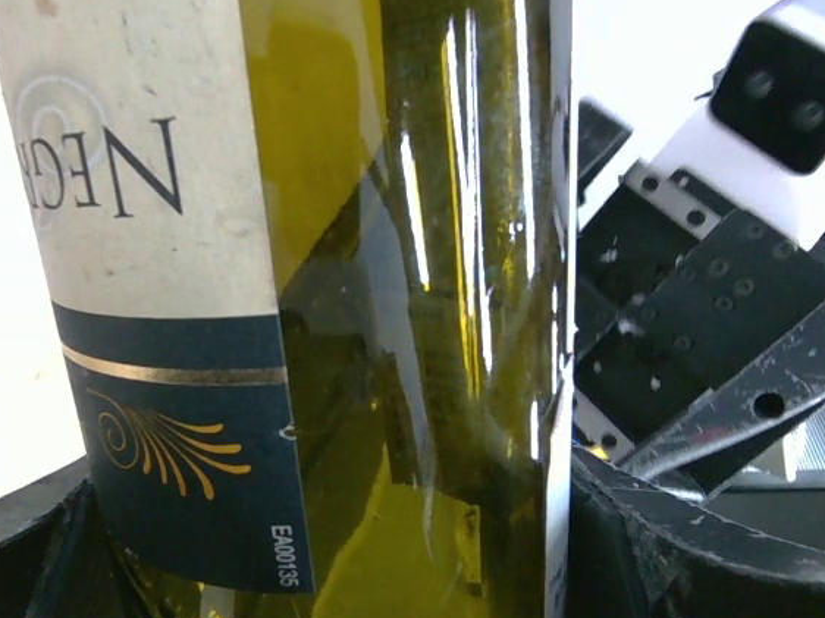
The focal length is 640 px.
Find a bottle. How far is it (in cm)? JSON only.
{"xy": [292, 150], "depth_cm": 5.8}
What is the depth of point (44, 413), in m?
0.202
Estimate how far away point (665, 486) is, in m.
0.198
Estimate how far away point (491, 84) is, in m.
0.059
